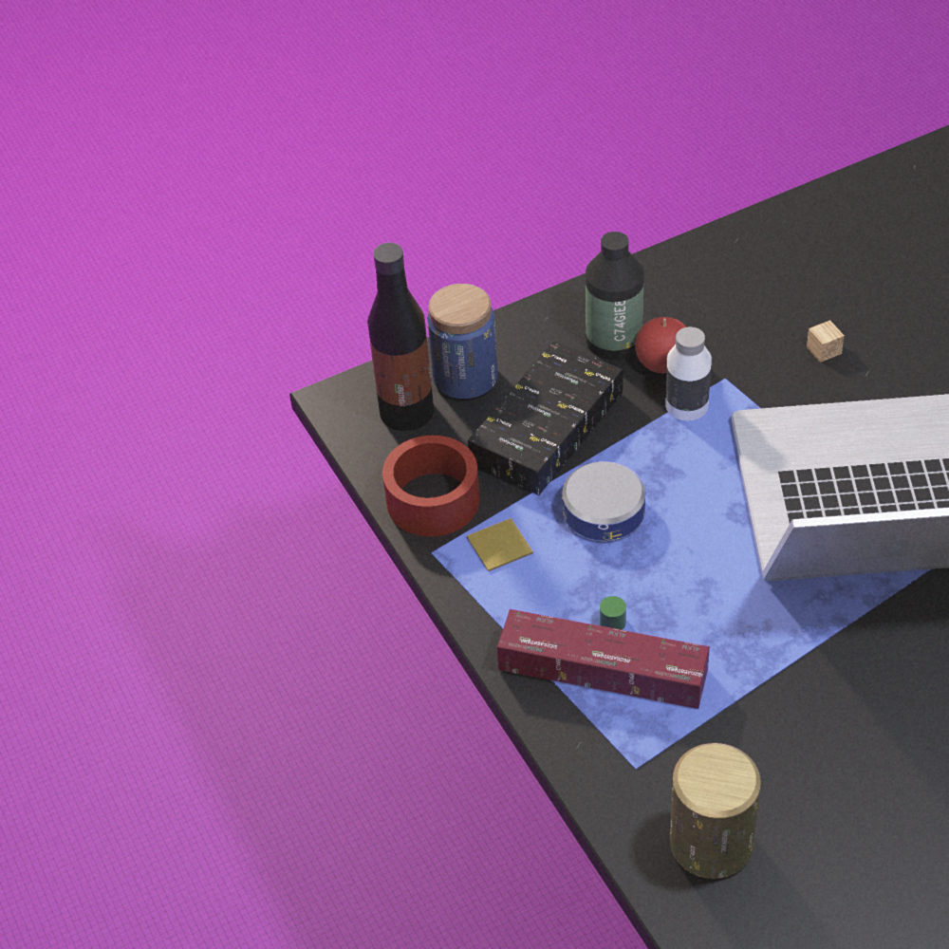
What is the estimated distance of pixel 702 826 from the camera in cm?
155.4

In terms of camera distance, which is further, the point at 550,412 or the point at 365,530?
the point at 365,530

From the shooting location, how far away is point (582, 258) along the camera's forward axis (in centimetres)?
310.0

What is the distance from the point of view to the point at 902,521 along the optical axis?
1634 millimetres

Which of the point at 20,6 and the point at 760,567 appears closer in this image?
the point at 760,567

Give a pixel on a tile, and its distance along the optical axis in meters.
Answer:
[499,545], 1.879 meters

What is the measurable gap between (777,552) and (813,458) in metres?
0.227

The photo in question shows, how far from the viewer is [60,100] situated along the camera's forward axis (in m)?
3.474

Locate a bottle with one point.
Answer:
[688,376]

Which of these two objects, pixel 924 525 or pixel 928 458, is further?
pixel 928 458

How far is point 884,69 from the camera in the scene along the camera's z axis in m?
3.401

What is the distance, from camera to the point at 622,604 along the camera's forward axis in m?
1.792

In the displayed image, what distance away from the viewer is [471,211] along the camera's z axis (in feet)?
10.489

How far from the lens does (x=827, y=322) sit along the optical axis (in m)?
2.036

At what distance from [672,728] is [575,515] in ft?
0.834

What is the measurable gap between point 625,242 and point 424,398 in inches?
10.69

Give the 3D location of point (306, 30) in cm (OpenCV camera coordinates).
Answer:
(-32.8, -86.4, 358.1)

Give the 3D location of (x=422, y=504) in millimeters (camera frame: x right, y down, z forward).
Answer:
(-52, 30, 1864)

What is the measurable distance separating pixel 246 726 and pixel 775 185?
137.5 cm
